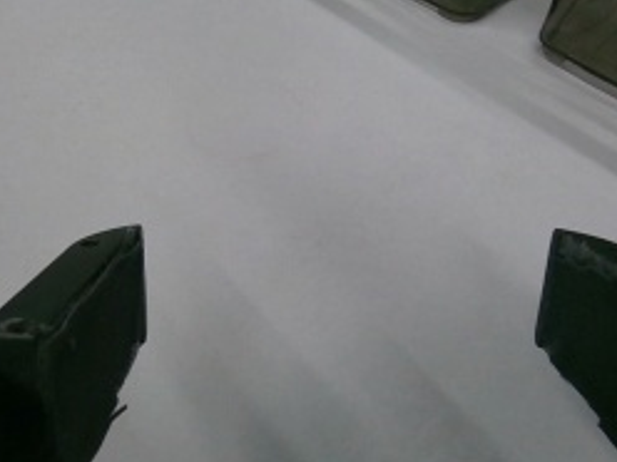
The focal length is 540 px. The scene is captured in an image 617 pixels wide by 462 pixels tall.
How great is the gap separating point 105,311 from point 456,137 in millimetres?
129

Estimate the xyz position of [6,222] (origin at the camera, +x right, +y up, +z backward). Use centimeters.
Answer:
(-9.0, 0.3, -15.6)

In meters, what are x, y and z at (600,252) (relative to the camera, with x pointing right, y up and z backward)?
(0.045, -0.003, -0.086)

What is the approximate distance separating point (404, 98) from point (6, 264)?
0.439 ft

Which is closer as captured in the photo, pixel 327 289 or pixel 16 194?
pixel 327 289

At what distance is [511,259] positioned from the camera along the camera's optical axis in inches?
5.71

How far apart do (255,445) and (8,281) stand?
0.267ft

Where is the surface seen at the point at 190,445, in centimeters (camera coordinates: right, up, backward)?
(-2.6, -4.7, -11.9)

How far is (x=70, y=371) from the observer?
0.07m

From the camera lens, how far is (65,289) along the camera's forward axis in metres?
0.07

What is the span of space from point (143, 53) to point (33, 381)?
0.17 metres

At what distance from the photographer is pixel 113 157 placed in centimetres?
17.0

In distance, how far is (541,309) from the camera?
0.327 ft

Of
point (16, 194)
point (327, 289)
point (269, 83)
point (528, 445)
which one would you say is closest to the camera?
point (528, 445)

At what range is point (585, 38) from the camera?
0.585ft

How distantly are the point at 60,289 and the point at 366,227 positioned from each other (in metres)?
0.10

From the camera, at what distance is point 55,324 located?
0.208 ft

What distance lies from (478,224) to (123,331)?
0.10m

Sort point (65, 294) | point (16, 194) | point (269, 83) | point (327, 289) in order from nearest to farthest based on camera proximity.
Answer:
point (65, 294)
point (327, 289)
point (16, 194)
point (269, 83)

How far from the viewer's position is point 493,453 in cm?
11.7

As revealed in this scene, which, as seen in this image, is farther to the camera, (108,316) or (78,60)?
(78,60)

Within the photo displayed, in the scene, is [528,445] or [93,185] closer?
[528,445]

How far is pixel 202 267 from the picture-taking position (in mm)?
146
